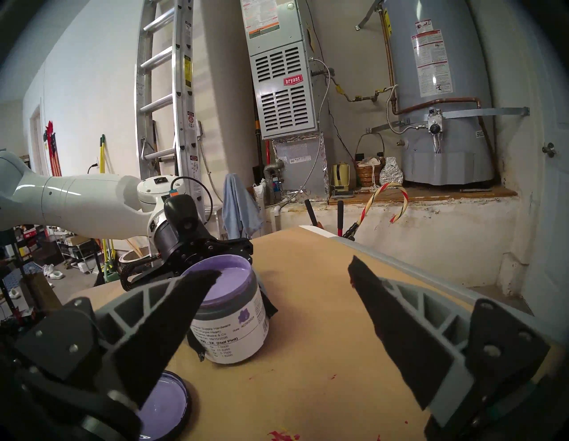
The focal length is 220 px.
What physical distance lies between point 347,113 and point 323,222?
1.038 m

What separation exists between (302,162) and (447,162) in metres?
0.874

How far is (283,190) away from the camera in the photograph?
5.203 ft

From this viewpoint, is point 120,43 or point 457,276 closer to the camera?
point 457,276

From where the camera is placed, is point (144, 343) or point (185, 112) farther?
point (185, 112)

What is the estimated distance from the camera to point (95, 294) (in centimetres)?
30.5

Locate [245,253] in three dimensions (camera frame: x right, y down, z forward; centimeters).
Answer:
(-4.5, 4.7, 26.5)

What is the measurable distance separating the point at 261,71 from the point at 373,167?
94.6 cm

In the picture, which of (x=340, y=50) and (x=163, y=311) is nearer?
(x=163, y=311)

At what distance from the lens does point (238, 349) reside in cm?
17.2

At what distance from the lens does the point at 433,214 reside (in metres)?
1.129

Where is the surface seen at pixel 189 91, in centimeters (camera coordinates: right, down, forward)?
(-53.0, -71.4, 116.9)

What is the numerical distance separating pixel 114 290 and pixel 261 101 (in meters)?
1.289

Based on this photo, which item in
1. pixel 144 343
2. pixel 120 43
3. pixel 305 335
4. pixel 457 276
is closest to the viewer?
pixel 144 343

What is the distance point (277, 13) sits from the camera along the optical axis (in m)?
1.089

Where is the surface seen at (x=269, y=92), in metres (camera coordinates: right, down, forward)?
(-0.073, -0.742, 1.256)

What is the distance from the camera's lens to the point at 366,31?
1.518 m

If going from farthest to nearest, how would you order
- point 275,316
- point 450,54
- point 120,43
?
point 120,43, point 450,54, point 275,316

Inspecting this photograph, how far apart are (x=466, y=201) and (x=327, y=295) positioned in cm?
126.9

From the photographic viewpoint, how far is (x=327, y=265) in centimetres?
31.7

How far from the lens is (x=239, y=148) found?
1605 mm

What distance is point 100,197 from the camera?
267mm

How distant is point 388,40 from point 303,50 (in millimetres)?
662
